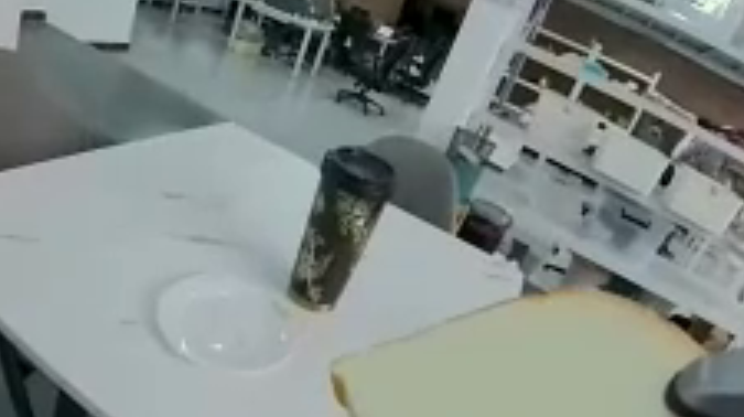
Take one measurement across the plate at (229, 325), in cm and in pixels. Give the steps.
Physical span ~ 14.3 cm
Opposite edges: (160, 307), (293, 336)
Span in pixels = sqrt((293 - 160)**2 + (336 - 307)**2) = 136 px
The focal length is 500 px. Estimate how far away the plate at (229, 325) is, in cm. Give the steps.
Depth = focal length * physical span / span in pixels = 500 * 14.3 / 136 = 52.6 cm
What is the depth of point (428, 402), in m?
0.164
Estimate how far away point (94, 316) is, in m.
0.446
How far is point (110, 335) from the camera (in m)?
0.433
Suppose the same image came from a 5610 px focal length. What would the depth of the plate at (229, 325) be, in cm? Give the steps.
Depth = focal length * physical span / span in pixels = 5610 * 14.3 / 136 = 589.9 cm
